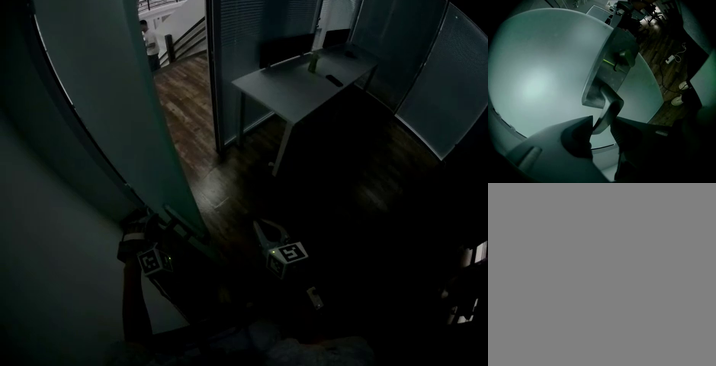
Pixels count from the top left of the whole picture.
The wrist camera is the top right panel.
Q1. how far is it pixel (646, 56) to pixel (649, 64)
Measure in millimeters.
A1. ~253 mm

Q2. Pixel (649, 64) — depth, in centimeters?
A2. ~84.2 cm

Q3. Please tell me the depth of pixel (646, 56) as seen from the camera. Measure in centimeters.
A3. ~91.4 cm

